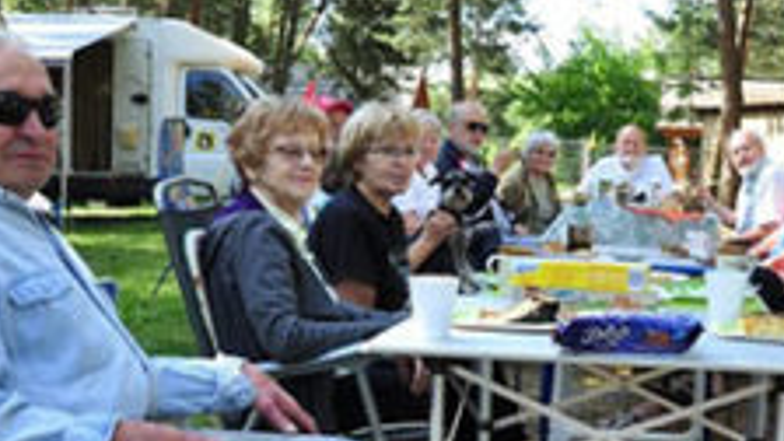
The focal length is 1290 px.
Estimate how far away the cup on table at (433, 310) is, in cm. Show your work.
Edge pixels: (433, 275), (434, 338)
Actual size ≈ 11.2 cm
Size in the image = √((434 - 433)² + (338 - 275)²) = 63 px
Distance from the camera = focal length × actual size / size in the image = 1290 × 11.2 / 63 = 229.3 cm
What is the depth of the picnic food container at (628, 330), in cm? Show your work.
Edge pixels: (552, 332), (701, 335)
Actual size ≈ 24.6 cm
Size in the image = √((701 - 552)² + (335 - 332)²) = 149 px
Distance from the camera = focal length × actual size / size in the image = 1290 × 24.6 / 149 = 213.0 cm
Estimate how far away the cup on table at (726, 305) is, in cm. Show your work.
Edge pixels: (724, 264), (724, 336)
Actual size ≈ 13.3 cm
Size in the image = 336 - 264 = 72 px
Distance from the camera = focal length × actual size / size in the image = 1290 × 13.3 / 72 = 238.3 cm
